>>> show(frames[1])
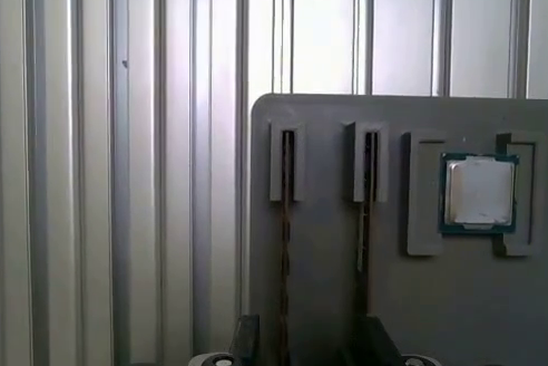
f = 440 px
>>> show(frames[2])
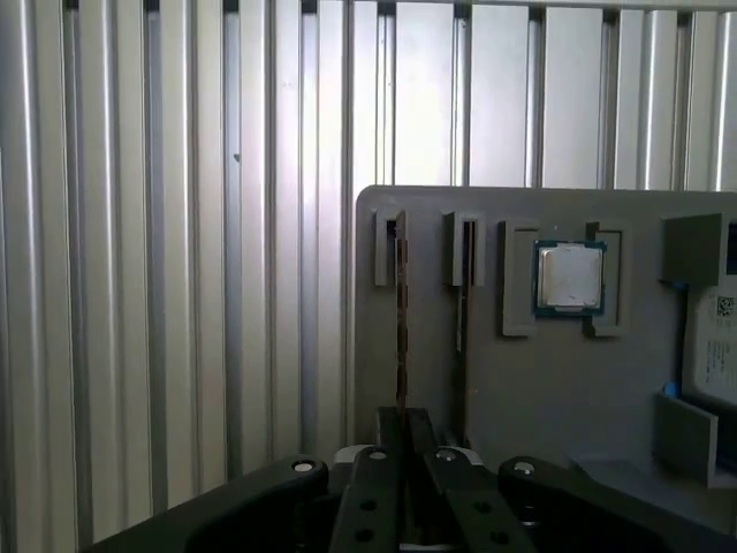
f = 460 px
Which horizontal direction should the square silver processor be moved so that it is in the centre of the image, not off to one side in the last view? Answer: left
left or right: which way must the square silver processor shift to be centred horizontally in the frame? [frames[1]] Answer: left
